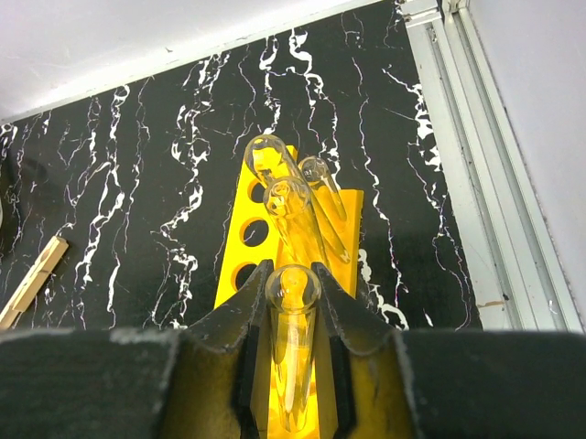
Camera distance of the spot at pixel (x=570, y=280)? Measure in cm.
Estimated at 29.8 cm.

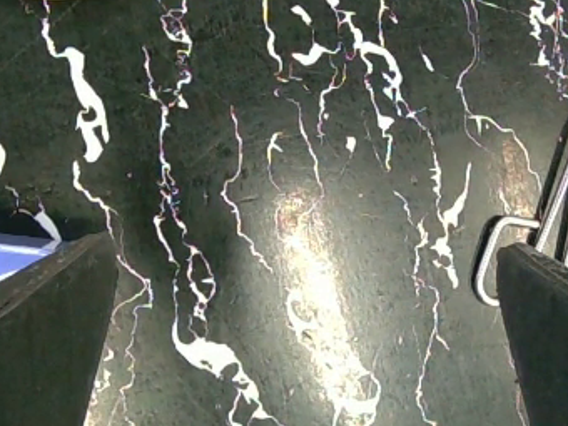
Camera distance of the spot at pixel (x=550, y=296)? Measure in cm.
Estimated at 11.7 cm.

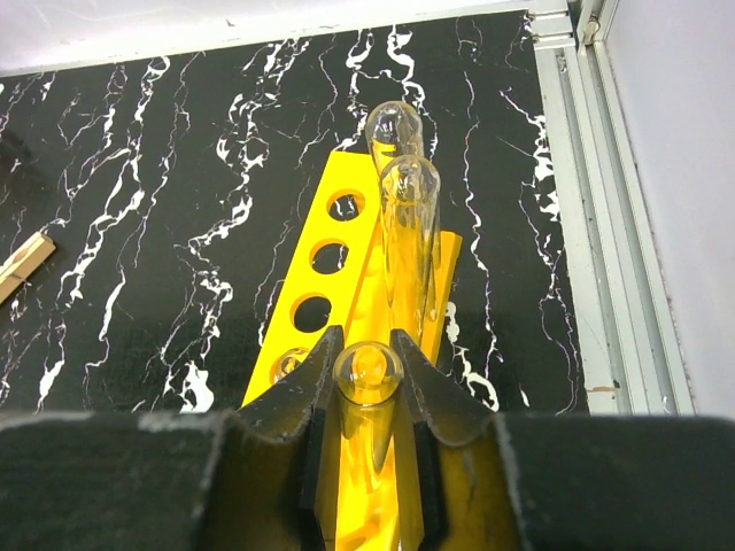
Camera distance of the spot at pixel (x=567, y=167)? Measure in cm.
Estimated at 35.6 cm.

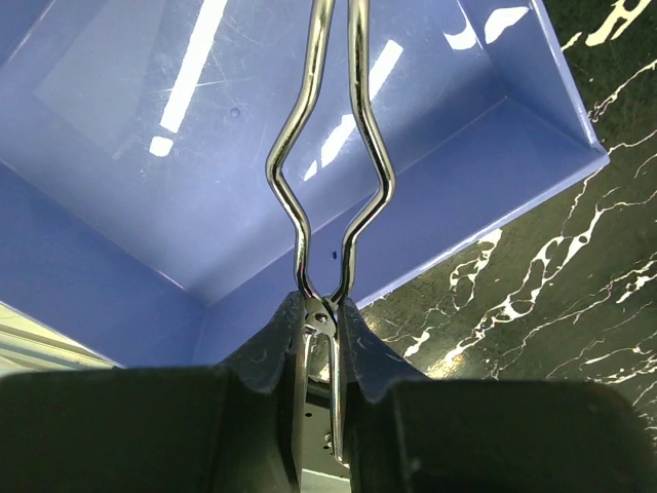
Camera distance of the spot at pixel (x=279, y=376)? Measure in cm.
Estimated at 7.1 cm.

